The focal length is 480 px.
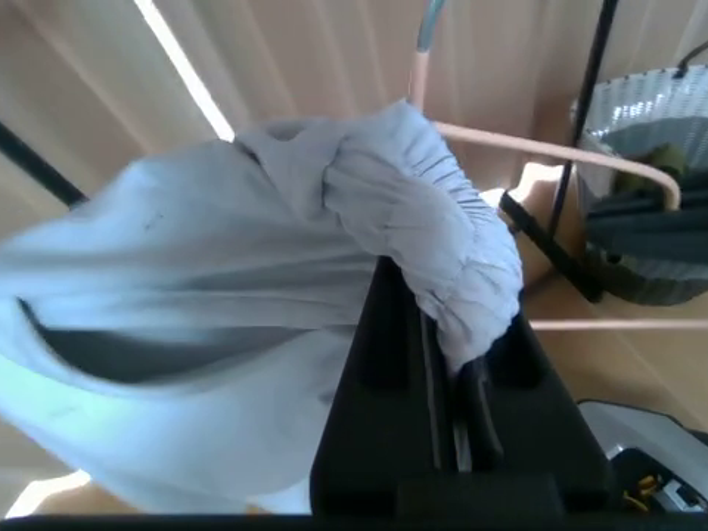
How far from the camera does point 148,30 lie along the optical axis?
559 mm

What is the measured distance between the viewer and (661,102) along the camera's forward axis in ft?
3.144

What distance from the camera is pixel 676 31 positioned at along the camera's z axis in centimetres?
116.3

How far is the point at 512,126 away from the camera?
3.494ft

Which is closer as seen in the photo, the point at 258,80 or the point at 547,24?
the point at 258,80

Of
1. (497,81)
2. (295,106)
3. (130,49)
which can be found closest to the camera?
(130,49)

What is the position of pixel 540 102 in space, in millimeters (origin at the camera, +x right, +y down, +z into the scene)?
(428, -375, 1061)

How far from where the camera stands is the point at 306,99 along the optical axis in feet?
2.483

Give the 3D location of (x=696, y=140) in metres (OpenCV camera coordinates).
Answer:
(0.782, -0.285, 1.019)

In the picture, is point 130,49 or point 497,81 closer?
point 130,49

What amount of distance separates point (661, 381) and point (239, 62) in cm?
111.8

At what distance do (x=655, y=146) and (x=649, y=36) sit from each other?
32.7 cm

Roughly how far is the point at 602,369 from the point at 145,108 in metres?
1.092

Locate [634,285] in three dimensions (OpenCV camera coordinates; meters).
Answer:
(0.670, 0.047, 1.084)

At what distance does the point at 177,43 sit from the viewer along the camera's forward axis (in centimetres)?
58.4

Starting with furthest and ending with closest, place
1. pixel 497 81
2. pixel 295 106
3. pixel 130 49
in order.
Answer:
1. pixel 497 81
2. pixel 295 106
3. pixel 130 49

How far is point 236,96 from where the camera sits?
686 millimetres

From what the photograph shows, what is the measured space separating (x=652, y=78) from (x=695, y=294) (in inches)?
20.49

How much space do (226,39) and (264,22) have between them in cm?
5.6

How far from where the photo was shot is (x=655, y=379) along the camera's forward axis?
1.075m

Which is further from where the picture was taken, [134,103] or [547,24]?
[547,24]

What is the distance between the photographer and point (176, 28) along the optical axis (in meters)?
0.571

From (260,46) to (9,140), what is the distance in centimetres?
34.4
